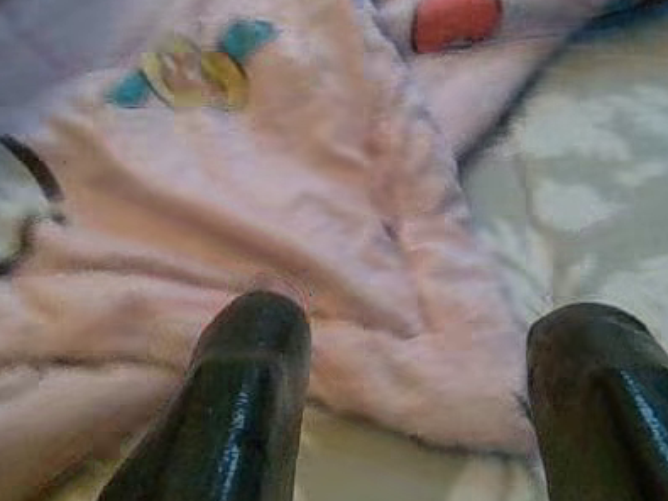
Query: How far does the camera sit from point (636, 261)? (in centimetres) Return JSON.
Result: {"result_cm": 35.7}
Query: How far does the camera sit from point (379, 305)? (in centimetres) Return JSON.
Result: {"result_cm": 31.1}
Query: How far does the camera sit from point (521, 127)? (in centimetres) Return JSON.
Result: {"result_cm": 46.1}
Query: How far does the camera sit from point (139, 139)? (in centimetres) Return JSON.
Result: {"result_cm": 39.5}
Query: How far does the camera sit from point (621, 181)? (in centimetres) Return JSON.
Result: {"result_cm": 40.9}
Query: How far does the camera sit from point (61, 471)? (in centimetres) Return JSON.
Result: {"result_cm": 28.3}
